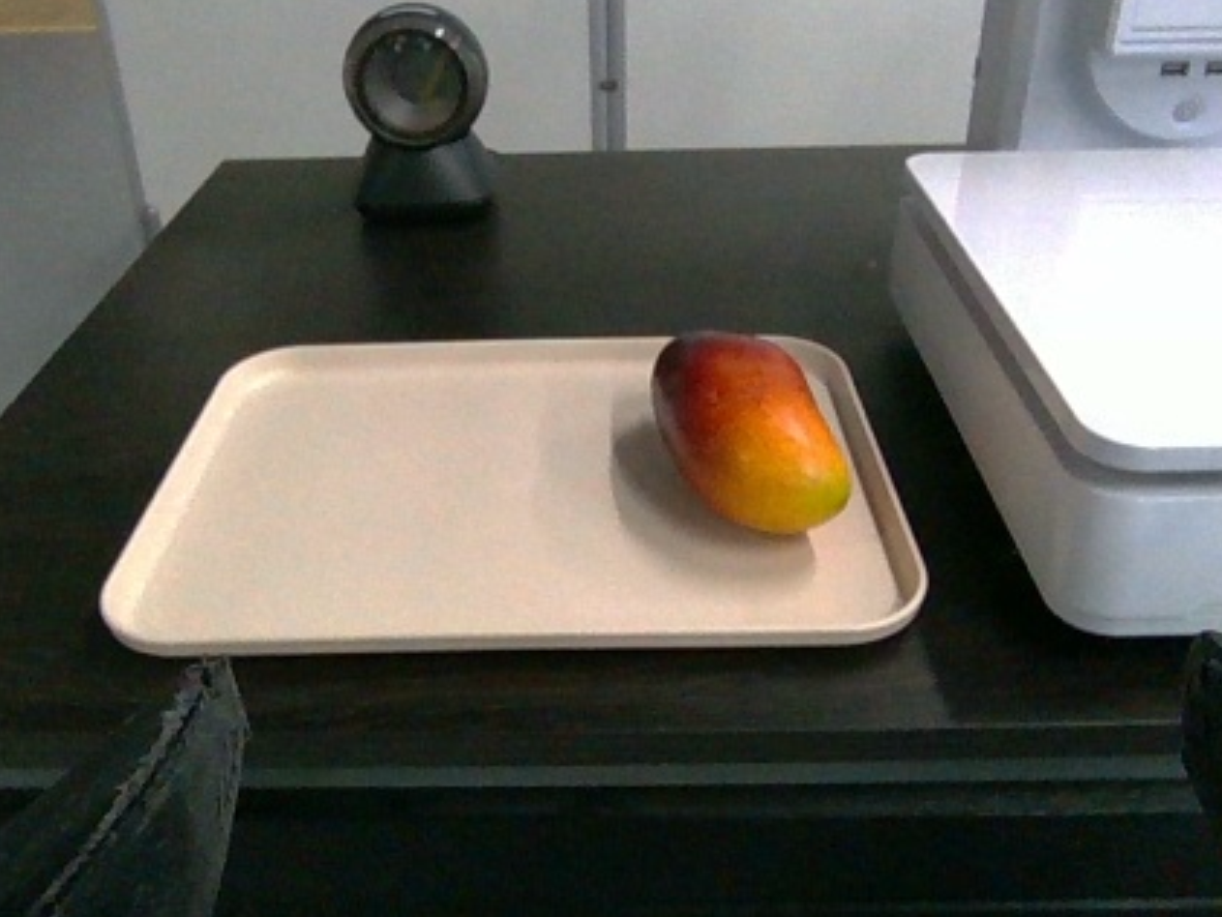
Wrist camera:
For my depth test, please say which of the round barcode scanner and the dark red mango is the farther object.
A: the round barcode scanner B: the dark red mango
A
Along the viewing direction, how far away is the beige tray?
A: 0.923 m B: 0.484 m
B
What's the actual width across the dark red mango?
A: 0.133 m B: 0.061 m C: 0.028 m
B
